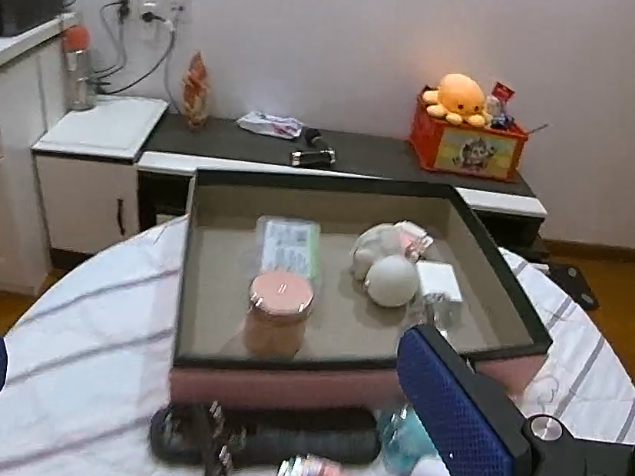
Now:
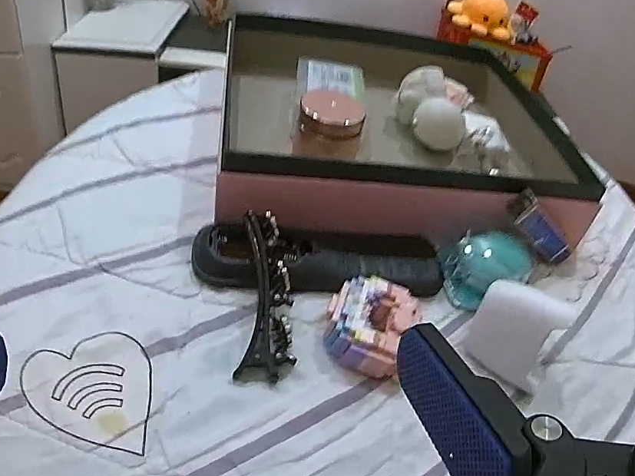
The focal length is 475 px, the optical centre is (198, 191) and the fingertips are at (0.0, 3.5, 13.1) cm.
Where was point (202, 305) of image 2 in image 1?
out of view
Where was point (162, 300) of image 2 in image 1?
out of view
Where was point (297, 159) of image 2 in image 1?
[244, 358]
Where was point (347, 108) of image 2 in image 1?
[296, 291]
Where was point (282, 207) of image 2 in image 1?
[229, 394]
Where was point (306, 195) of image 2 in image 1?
[253, 385]
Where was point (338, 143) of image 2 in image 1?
[285, 328]
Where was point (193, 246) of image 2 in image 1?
[150, 426]
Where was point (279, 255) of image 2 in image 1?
[224, 440]
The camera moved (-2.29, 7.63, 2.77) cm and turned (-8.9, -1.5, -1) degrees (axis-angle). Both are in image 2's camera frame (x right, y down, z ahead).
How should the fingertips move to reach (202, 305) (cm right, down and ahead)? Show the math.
In image 1: out of view, so can't triangulate
Depth by eye: about 24.8 cm
Right of the camera = (x - centre x) * depth / focal length = (202 - 198) * 24.8 / 475 = 0.2 cm
Down from the camera = (y - centre y) * depth / focal length = (305 - 191) * 24.8 / 475 = 6.0 cm
From the fingertips = (right, down, depth) - fingertips = (0.2, 6.0, 24.8) - (0.0, 3.5, 13.1) = (0.2, 2.5, 11.7) cm
Between the fingers? no
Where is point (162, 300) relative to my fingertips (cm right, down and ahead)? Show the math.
In image 1: out of view, so can't triangulate
Depth by eye: about 24.9 cm
Right of the camera = (x - centre x) * depth / focal length = (162 - 198) * 24.9 / 475 = -1.9 cm
Down from the camera = (y - centre y) * depth / focal length = (300 - 191) * 24.9 / 475 = 5.7 cm
From the fingertips = (right, down, depth) - fingertips = (-1.9, 5.7, 24.9) - (0.0, 3.5, 13.1) = (-1.9, 2.2, 11.8) cm
Between the fingers? no
